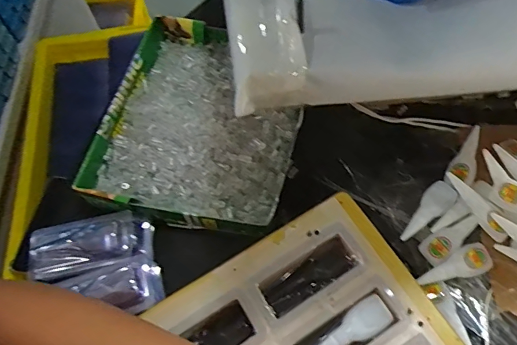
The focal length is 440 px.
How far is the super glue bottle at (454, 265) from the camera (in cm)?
44.4
